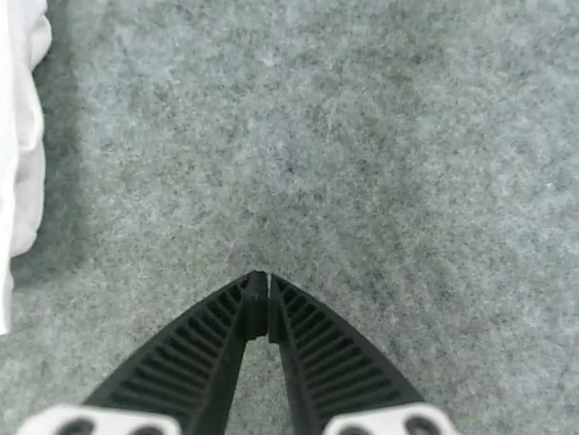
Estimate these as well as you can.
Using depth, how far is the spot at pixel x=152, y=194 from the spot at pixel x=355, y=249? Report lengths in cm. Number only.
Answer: 6.8
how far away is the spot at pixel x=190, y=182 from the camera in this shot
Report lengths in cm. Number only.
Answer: 13.8
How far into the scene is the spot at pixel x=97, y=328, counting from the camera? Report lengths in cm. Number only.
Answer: 13.6
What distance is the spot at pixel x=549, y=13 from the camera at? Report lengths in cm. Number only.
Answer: 13.6
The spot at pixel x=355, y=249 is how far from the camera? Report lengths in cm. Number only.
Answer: 13.3
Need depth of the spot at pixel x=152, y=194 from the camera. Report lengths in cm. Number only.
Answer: 13.8
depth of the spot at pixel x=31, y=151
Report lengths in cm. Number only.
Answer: 12.5
